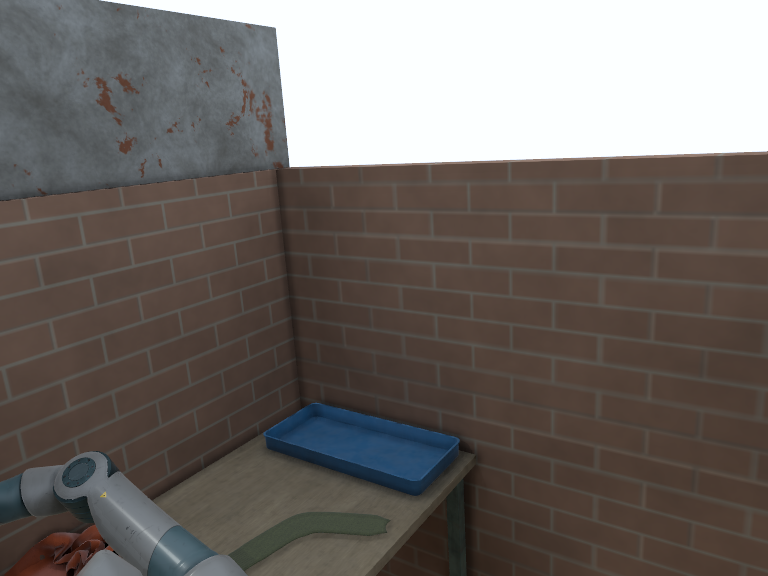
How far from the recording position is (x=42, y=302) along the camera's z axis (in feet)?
4.414

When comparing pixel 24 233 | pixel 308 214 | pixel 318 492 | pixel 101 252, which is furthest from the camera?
pixel 308 214

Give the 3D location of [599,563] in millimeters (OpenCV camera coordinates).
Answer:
(586, 749, 1621)

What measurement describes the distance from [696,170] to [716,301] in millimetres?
289

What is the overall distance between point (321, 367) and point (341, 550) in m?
0.737

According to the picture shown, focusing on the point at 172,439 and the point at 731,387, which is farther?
the point at 172,439

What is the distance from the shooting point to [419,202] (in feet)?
5.442

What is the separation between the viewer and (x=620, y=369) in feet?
4.790

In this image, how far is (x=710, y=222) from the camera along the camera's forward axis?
50.22 inches

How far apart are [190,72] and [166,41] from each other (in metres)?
0.100

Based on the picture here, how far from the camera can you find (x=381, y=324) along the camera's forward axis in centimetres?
183.8

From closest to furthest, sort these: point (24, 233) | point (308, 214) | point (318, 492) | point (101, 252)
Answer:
point (24, 233) < point (101, 252) < point (318, 492) < point (308, 214)

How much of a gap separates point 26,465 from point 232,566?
0.727m

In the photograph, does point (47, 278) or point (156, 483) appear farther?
point (156, 483)

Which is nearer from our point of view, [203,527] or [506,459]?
[203,527]

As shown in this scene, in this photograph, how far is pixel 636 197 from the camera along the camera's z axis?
134.5cm

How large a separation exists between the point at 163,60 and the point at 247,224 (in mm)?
510

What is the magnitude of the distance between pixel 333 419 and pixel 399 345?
1.302 ft

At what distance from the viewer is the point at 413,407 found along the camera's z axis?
184.7 centimetres

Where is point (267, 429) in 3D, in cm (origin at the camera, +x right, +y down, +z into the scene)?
(-39.0, 47.4, 199.5)

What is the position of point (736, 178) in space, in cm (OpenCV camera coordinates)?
(72.7, -22.6, 123.0)

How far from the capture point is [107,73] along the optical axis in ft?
4.780

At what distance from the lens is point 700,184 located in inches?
49.95
